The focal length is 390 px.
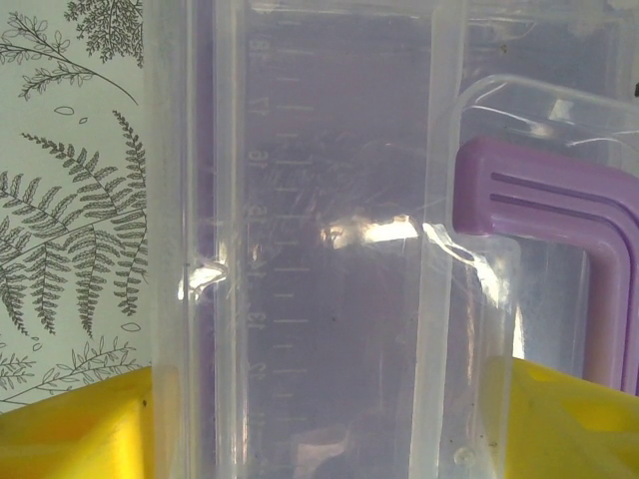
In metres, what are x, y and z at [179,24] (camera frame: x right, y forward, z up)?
(-0.068, 0.183, 0.102)

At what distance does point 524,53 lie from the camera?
204 millimetres

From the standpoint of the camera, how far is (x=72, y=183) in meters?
0.187

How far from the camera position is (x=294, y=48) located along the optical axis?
187 millimetres

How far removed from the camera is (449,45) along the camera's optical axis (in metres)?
0.197

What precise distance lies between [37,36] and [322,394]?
214mm

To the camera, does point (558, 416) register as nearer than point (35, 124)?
Yes

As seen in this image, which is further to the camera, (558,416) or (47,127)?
(47,127)

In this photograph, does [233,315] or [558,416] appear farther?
[233,315]

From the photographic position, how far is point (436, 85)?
197 mm

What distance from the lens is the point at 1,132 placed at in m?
0.181

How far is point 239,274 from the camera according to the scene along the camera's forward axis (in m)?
0.183

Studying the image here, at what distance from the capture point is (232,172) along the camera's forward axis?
18.4 cm

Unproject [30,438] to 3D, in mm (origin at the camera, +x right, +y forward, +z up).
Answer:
(-49, 65, -34)

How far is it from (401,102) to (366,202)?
53mm

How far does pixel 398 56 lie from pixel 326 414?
7.06 inches

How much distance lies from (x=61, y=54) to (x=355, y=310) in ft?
0.605
